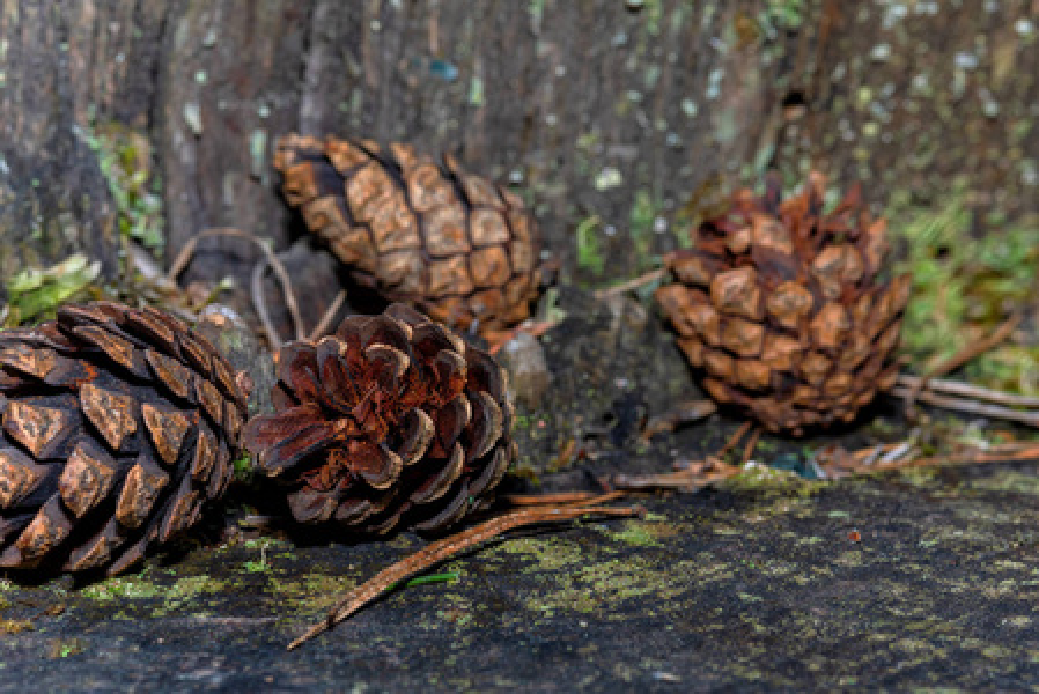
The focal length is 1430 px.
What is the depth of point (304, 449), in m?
0.181
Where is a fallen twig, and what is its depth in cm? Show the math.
Location: (445, 554)
Edges: (292, 641), (635, 507)
Apparent span = √((635 - 292)² + (641 - 507)²) = 368 px
True span ≈ 4.6 cm
Depth = focal length × true span / apparent span = 1430 × 4.6 / 368 = 17.9 cm
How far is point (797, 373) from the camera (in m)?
0.229
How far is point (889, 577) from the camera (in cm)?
18.1
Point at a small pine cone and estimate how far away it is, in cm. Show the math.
Location: (385, 426)
Edges: (244, 436), (512, 415)
Apparent span = √((512 - 244)² + (436 - 415)²) = 269 px
True span ≈ 3.5 cm
Depth = focal length × true span / apparent span = 1430 × 3.5 / 269 = 18.6 cm
